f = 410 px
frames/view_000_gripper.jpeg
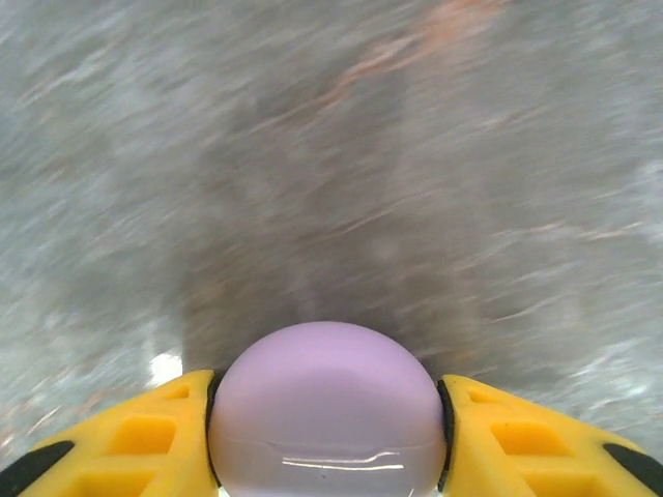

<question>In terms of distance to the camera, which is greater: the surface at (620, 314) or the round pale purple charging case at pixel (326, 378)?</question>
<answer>the surface at (620, 314)</answer>
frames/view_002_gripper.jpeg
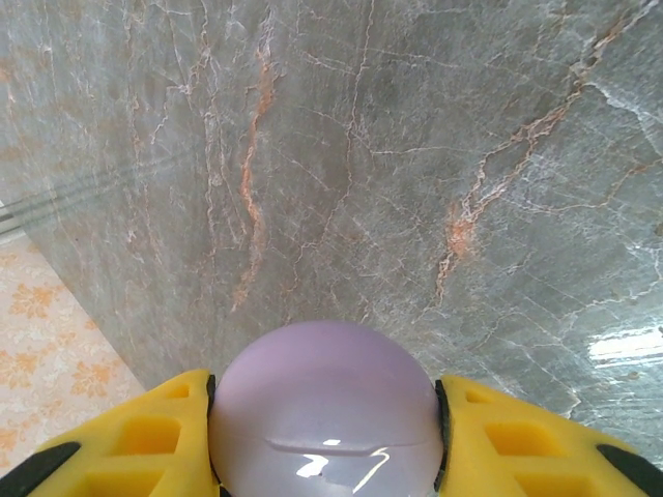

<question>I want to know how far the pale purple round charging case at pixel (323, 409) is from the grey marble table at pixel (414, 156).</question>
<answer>approx. 9.9 cm</answer>
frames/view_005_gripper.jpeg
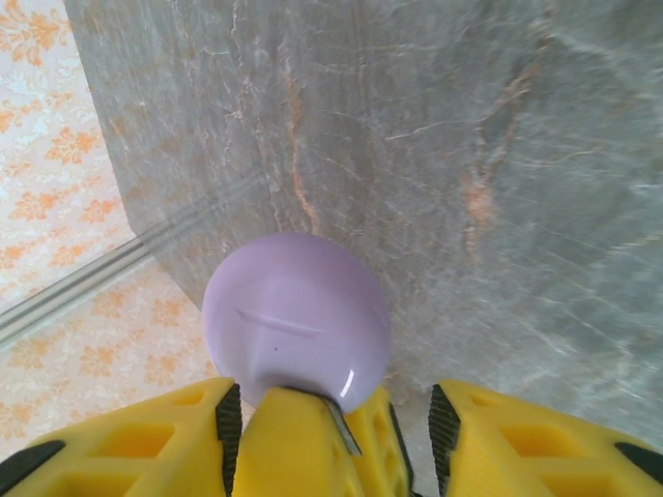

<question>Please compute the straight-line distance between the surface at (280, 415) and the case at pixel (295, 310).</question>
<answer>approx. 2.4 cm</answer>
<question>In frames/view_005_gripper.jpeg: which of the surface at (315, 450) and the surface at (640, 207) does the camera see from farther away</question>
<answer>the surface at (640, 207)</answer>
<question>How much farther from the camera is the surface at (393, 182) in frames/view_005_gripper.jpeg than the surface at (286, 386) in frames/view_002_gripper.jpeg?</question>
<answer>10.6 cm</answer>
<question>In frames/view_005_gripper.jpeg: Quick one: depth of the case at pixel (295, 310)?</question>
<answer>approx. 9.6 cm</answer>
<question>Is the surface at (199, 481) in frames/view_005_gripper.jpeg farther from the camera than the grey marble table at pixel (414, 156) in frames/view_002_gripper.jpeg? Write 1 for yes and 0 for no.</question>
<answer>0</answer>
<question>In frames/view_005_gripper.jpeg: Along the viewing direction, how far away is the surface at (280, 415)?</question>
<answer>approx. 9.3 cm</answer>
